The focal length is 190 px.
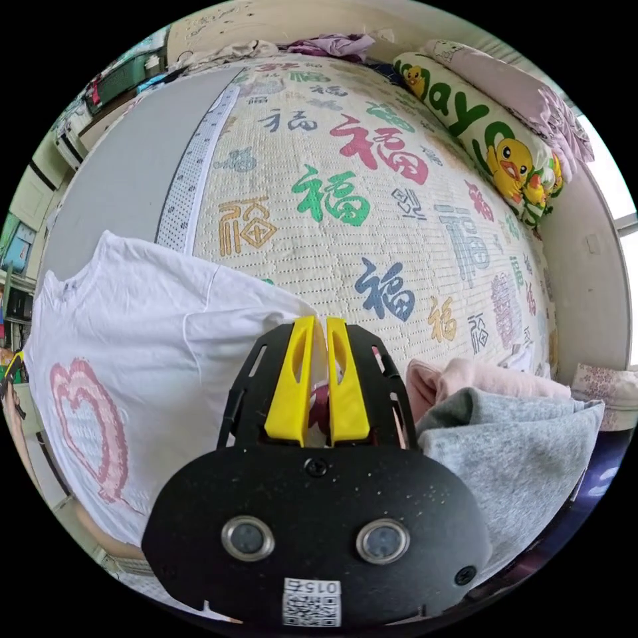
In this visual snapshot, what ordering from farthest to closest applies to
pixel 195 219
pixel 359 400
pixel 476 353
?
pixel 476 353, pixel 195 219, pixel 359 400

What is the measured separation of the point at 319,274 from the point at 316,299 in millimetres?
34

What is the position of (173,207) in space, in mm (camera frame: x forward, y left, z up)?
(204, 221, 176)

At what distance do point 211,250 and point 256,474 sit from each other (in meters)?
0.258

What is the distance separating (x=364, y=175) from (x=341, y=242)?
0.162 m

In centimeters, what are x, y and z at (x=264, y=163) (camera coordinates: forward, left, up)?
(24.1, 8.8, 26.6)

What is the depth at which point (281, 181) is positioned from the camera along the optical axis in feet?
0.791

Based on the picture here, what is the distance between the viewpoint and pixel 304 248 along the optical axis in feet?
0.780

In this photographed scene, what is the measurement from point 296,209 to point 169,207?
0.670 ft

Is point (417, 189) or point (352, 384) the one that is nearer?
point (352, 384)

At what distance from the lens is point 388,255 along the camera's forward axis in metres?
0.259

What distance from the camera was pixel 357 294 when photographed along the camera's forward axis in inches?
9.60

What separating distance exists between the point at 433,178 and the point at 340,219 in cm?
31.0

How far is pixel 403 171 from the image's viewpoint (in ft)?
0.951

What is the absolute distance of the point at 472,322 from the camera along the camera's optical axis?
28.4 centimetres

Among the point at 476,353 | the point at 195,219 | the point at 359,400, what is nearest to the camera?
the point at 359,400

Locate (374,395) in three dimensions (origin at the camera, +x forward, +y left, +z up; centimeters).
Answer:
(7.0, -2.3, -2.9)

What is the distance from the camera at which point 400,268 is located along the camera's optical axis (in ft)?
0.857

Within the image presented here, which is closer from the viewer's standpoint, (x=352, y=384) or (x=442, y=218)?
(x=352, y=384)

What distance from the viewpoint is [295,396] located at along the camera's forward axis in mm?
71

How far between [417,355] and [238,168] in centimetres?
41.5

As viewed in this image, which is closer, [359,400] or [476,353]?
[359,400]

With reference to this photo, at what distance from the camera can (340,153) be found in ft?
0.873
